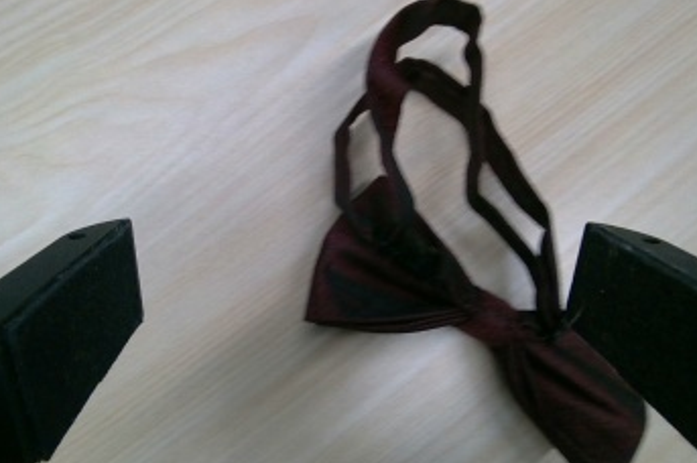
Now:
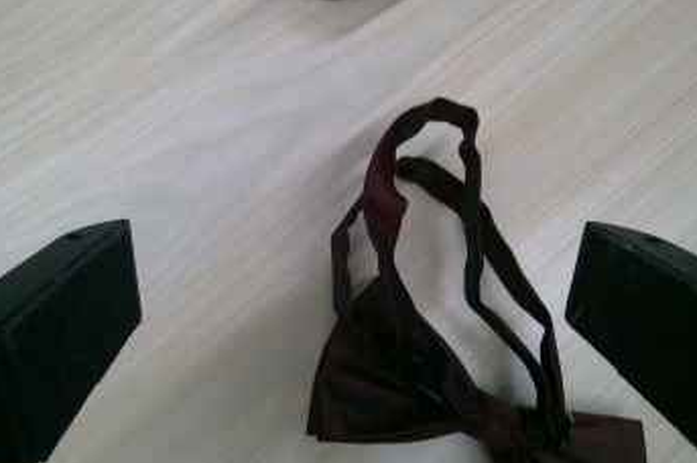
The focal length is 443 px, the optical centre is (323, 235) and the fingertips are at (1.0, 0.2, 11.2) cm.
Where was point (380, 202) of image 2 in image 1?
[382, 83]
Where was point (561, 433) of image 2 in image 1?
[556, 321]
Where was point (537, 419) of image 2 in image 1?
[533, 313]
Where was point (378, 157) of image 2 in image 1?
[382, 40]
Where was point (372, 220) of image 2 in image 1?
[374, 103]
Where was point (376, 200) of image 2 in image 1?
[378, 80]
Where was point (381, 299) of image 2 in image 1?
[381, 195]
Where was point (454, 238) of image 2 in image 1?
[456, 146]
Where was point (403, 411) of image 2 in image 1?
[402, 304]
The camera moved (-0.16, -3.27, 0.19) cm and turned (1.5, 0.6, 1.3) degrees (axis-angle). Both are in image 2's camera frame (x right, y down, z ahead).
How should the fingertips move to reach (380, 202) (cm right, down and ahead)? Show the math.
Same point in image 1: (382, 83)
Lens distortion: small
Without the rotation = (382, 83) rotated by (-1.5, -0.6, -1.3) degrees = (374, 95)
Parallax in y = 95 − 202 = -107 px
Pixels from centre = 95 − 235 = -140 px
Depth = (focal length × move down − pixels from centre × move ahead) / parallax = (443 × (-3.27) − (-140) × 0.19) / (-107) = (-1448.61 − (-26.6)) / (-107) = -1422.01 / (-107) = 13.3 cm
Right of the camera = (x − centre x) × depth / focal length = (380 − 323) × 13.3 / 443 = 1.7 cm
Down from the camera = (y − centre y) × depth / focal length = (202 − 235) × 13.3 / 443 = -1.0 cm
From the fingertips = (right, down, depth) − fingertips = (1.7, -1.0, 13.3) − (1.0, 0.2, 11.2) = (0.7, -1.2, 2.1) cm
Between the fingers? no
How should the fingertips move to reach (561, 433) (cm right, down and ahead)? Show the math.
Same point in image 1: (556, 321)
Lens distortion: small
Without the rotation = (556, 321) rotated by (-1.5, -0.6, -1.3) degrees = (553, 327)
Parallax in y = 327 − 433 = -106 px
Pixels from centre = 327 − 235 = 92 px
Depth = (focal length × move down − pixels from centre × move ahead) / parallax = (443 × (-3.27) − 92 × 0.19) / (-106) = (-1448.61 − 17.48) / (-106) = -1466.09 / (-106) = 13.8 cm
Right of the camera ≈ 7.5 cm
Down from the camera ≈ 6.3 cm
From the fingertips = (right, down, depth) − fingertips = (7.5, 6.3, 13.8) − (1.0, 0.2, 11.2) = (6.5, 6.1, 2.6) cm
Between the fingers? no
